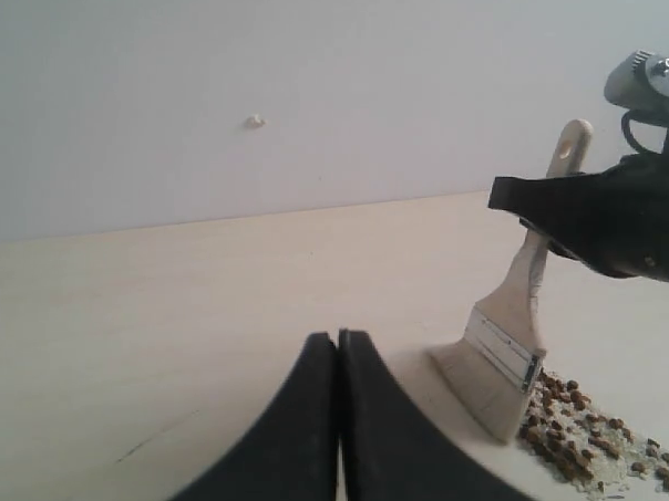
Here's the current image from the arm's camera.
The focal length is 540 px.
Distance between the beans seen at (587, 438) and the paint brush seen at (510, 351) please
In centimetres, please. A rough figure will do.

8 centimetres

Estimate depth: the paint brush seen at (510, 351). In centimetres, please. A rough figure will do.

38 centimetres

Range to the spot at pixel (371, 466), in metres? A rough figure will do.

0.07 metres

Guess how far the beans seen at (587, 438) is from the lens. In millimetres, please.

388 millimetres

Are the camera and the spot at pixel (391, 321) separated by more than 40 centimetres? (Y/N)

Y

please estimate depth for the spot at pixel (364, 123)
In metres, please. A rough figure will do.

0.69 metres

